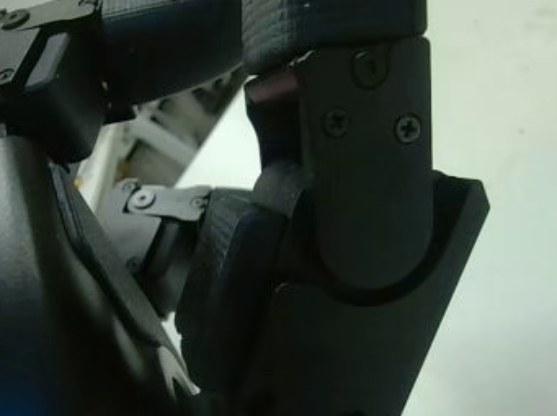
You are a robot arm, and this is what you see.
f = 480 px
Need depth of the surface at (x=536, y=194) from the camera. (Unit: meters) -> 0.193
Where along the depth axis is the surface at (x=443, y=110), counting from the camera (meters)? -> 0.276
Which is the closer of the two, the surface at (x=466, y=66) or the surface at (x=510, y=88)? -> surface at (x=510, y=88)
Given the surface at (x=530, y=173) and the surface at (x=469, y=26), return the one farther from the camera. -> surface at (x=469, y=26)
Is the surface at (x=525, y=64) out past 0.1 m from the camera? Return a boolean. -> True
